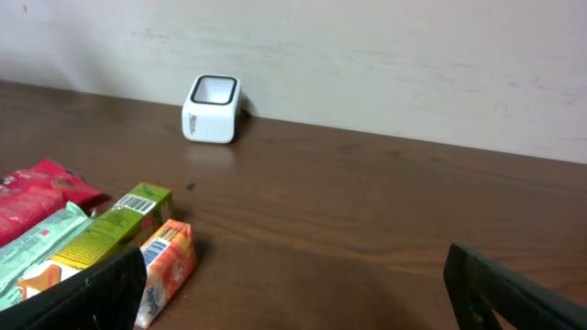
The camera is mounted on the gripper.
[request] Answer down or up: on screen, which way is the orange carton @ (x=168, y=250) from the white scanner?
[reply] Down
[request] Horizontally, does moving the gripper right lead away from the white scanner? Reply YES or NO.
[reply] YES
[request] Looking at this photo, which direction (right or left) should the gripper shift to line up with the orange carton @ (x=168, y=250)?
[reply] Left
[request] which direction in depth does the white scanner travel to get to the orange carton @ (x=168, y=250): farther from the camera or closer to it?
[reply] Closer
